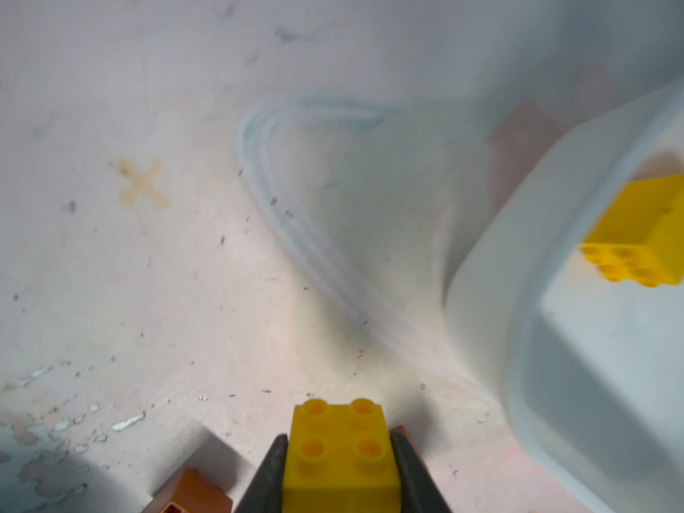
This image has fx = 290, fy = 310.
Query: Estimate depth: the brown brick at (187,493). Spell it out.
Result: thirteen centimetres
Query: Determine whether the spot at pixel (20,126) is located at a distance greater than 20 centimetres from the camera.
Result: no
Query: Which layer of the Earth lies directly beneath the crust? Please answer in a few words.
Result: The mantle
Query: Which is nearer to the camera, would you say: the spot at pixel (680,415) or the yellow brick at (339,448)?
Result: the yellow brick at (339,448)
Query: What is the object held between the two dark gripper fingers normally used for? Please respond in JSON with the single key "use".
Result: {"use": "building toy constructions"}
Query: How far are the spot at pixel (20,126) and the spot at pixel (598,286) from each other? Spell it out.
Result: twenty-nine centimetres
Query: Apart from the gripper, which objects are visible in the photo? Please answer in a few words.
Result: Yellow studded bricks, reddish-brown blocks, a white container
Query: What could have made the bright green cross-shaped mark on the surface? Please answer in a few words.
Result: The cross is yellowish-orange, not green.
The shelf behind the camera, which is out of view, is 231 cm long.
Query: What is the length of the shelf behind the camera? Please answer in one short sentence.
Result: The shelf behind the camera is 231 cm long.
